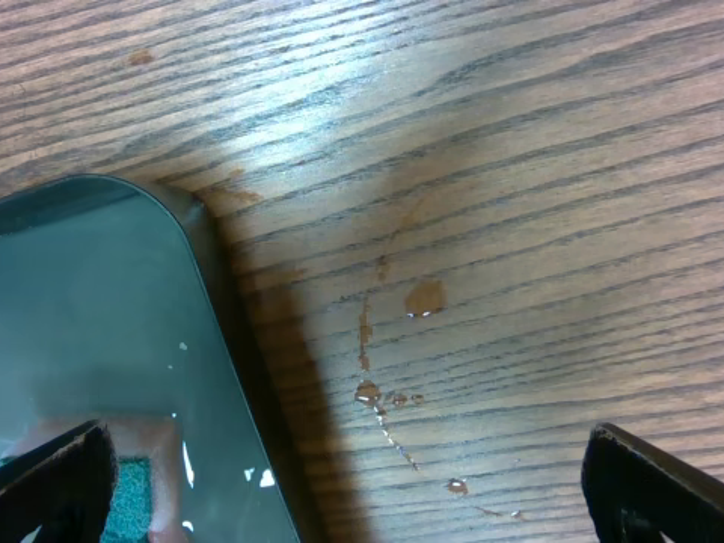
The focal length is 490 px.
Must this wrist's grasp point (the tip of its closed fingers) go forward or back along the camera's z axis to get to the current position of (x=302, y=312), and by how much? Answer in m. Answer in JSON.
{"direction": "forward", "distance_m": 0.078}

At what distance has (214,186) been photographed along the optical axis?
16.2 cm

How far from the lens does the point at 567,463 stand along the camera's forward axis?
188mm

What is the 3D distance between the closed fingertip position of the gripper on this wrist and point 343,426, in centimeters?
9.4

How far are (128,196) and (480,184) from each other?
0.116m

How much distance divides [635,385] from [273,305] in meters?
0.133

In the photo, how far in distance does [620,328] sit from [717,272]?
3.5cm

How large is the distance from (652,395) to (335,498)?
0.125 meters

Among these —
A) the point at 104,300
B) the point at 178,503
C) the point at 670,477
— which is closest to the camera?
the point at 670,477

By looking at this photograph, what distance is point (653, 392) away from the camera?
179 millimetres

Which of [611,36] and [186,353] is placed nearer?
[611,36]

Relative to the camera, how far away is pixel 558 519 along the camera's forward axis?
19.5cm

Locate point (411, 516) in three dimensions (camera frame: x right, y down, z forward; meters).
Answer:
(0.019, 0.098, 0.196)

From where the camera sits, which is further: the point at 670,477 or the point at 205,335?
the point at 205,335

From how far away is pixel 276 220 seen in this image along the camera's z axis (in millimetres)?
164

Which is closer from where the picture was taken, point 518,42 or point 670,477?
point 670,477

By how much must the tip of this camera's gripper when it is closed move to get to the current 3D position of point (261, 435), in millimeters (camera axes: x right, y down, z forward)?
(-32, 23, 76)

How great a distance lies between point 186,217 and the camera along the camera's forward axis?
142 mm

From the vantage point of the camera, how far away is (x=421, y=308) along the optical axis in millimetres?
172

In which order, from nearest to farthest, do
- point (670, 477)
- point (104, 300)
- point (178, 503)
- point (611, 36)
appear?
point (670, 477) < point (611, 36) < point (104, 300) < point (178, 503)

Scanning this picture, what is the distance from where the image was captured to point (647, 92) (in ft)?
0.496

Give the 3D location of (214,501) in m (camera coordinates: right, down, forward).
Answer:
(-0.059, 0.092, 0.193)

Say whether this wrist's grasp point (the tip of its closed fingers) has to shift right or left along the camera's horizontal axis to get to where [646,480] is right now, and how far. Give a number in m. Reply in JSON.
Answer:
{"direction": "right", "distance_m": 0.048}

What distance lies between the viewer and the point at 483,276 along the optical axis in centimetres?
16.8

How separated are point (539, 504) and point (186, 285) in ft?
0.521

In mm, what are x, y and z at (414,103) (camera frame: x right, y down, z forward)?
(16, -53, 153)

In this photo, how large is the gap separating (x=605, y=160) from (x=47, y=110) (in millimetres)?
181
